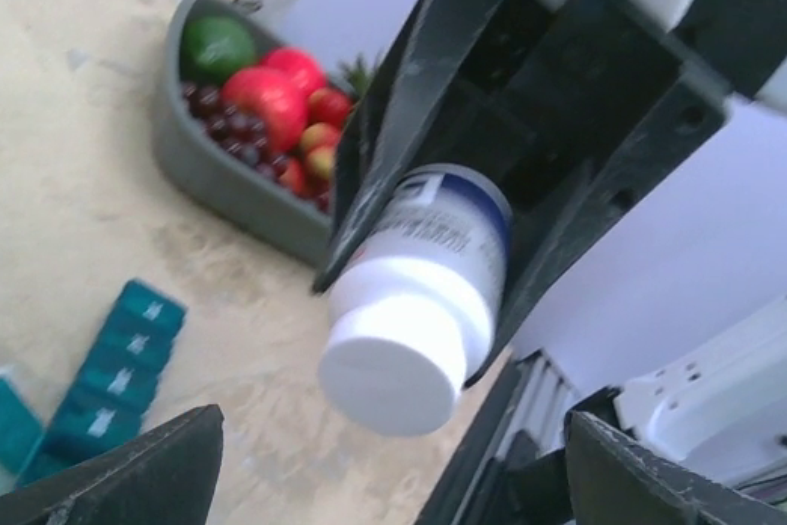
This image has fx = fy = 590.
What's the distance between the gripper's fingertips and the white cap seen at column 391, row 362? (Unit: cm)
1.6 centimeters
